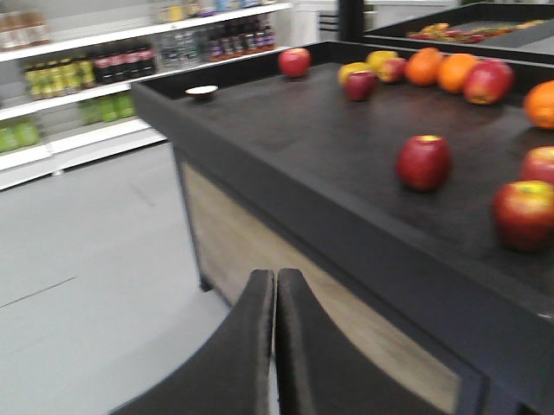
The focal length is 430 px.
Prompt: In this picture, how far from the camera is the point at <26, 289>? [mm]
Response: 1706mm

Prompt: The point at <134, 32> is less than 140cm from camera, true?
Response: No

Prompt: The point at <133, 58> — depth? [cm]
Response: 288.1cm

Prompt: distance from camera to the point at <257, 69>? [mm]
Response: 1412mm

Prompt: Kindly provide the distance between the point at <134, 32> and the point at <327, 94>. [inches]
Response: 82.4in

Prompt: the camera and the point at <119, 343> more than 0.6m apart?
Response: Yes

